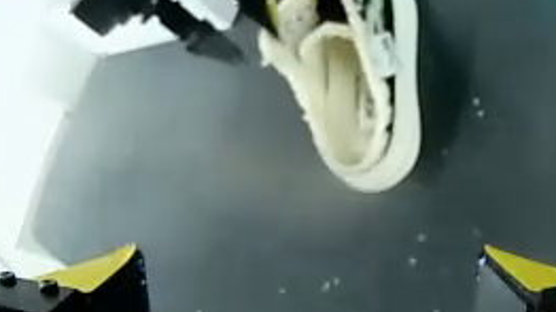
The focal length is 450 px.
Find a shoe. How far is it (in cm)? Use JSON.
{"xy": [342, 52], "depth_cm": 38.2}
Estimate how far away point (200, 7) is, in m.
0.555
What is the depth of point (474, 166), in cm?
32.2
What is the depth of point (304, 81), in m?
0.370
